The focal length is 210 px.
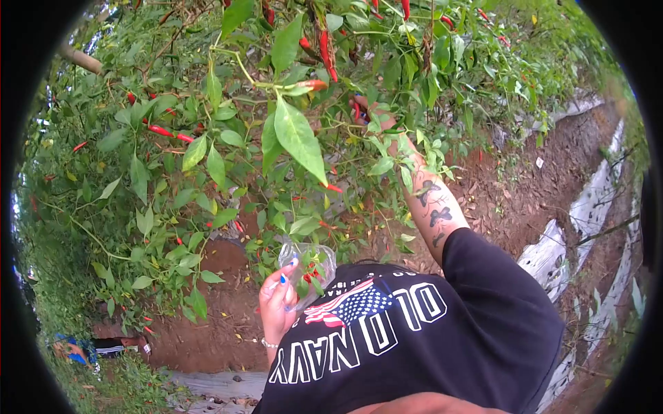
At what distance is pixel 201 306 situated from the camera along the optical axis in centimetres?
28.6

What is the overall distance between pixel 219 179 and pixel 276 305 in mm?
224

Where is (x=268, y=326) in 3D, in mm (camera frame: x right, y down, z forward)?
(-112, 184, 313)

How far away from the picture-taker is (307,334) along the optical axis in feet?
0.786

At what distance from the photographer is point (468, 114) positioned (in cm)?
28.7

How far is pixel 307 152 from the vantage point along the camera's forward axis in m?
0.114

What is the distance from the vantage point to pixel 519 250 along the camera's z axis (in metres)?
1.158

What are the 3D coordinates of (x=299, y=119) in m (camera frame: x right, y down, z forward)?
(-0.020, -0.054, 0.107)

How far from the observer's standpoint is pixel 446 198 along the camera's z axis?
1.052ft

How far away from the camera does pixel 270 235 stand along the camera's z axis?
0.598 metres

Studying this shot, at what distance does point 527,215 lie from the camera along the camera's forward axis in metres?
1.288

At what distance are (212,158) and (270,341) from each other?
1.017 feet

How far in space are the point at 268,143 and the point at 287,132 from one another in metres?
0.012

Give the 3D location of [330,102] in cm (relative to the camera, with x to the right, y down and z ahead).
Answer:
(-0.7, -18.7, 30.6)

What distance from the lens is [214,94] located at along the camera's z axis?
0.453 feet

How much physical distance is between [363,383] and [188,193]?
1.152ft
